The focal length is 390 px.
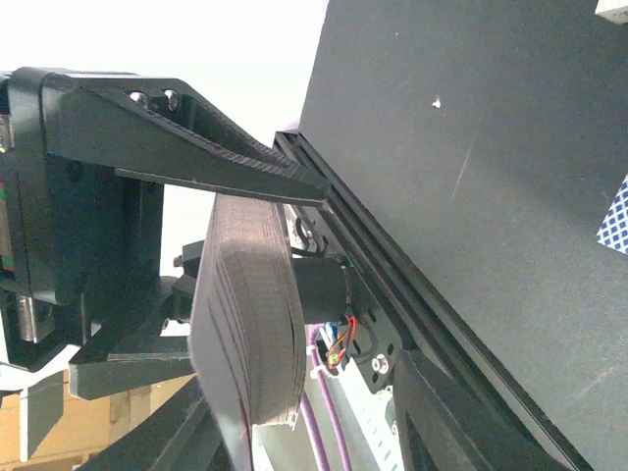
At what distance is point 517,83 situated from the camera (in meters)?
0.217

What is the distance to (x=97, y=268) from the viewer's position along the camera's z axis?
13.6cm

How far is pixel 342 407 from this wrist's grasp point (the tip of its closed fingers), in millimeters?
324

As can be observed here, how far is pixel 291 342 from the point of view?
0.095 metres

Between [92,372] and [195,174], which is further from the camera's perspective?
[92,372]

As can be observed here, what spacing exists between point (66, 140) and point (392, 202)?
0.855 ft

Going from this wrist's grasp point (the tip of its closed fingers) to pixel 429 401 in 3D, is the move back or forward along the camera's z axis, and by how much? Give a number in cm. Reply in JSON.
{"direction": "back", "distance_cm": 2.9}

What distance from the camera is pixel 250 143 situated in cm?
13.5

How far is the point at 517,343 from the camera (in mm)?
214

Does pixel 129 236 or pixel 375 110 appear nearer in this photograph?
pixel 129 236

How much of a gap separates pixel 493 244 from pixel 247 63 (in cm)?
42.3

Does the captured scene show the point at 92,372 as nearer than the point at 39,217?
No

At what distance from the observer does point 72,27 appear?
43.3 cm

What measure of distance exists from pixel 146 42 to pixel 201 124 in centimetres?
41.0

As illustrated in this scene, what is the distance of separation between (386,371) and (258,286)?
25.0cm

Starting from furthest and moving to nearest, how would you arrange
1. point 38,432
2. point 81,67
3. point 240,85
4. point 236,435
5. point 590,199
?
point 38,432 → point 240,85 → point 81,67 → point 590,199 → point 236,435

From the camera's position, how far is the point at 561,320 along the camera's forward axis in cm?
19.1

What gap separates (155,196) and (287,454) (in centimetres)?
49.0

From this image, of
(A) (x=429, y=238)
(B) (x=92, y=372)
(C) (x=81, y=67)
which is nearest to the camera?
(B) (x=92, y=372)

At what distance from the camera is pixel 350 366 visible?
0.372 metres

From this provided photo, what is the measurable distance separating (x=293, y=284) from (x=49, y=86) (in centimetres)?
7.9

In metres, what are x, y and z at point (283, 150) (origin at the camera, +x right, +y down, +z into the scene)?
(-0.040, -0.128, 0.571)

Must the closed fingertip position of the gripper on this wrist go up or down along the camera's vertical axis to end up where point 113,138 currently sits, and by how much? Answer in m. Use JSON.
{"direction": "up", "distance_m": 0.059}

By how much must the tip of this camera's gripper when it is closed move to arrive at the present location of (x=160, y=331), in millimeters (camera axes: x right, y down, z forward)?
(-62, 4, 55)

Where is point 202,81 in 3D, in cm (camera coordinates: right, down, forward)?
(-14.4, -20.8, 51.3)

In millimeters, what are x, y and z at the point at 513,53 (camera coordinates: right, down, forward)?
(118, -106, 220)

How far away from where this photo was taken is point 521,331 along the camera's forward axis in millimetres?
212
